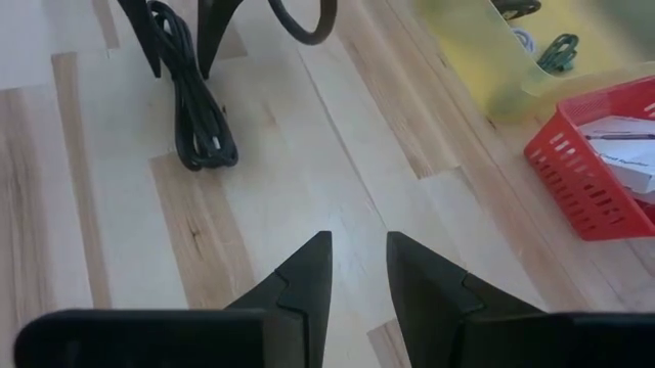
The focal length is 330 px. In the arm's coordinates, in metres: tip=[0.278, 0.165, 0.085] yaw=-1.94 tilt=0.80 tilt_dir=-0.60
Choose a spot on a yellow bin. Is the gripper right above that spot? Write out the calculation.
Yellow bin: pixel (517, 92)
Going straight down, the gripper lands at: (306, 284)
Offset right in the picture ~ 0.163 m
Offset up in the picture ~ 0.151 m
Picture right, in the arm's axes = (cos(yaw), sin(yaw)) = (cos(-1.94), sin(-1.94)) = (-0.361, -0.933)
Picture up, in the arm's axes = (-sin(yaw), cos(yaw)) = (0.933, -0.361)
Move = offset right * picture right + offset up * picture up = 0.163 * (-0.361, -0.933) + 0.151 * (0.933, -0.361) = (0.082, -0.207) m
Goal = tip + move = (0.278, 0.165) + (0.082, -0.207) = (0.360, -0.042) m
Length of the move = sqrt(0.082**2 + (-0.207)**2) = 0.223 m
Lined up (within 0.02 m)? 0.223 >= 0.02, so no
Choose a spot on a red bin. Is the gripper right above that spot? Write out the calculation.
Red bin: pixel (608, 216)
Going straight down, the gripper lands at: (306, 284)
Offset right in the picture ~ 0.215 m
Offset up in the picture ~ 0.050 m
Picture right, in the arm's axes = (cos(yaw), sin(yaw)) = (cos(-1.94), sin(-1.94)) = (-0.361, -0.933)
Picture up, in the arm's axes = (-sin(yaw), cos(yaw)) = (0.933, -0.361)
Move = offset right * picture right + offset up * picture up = 0.215 * (-0.361, -0.933) + 0.050 * (0.933, -0.361) = (-0.031, -0.219) m
Goal = tip + move = (0.278, 0.165) + (-0.031, -0.219) = (0.247, -0.054) m
Length of the move = sqrt((-0.031)**2 + (-0.219)**2) = 0.221 m
Lined up (within 0.02 m)? 0.221 >= 0.02, so no
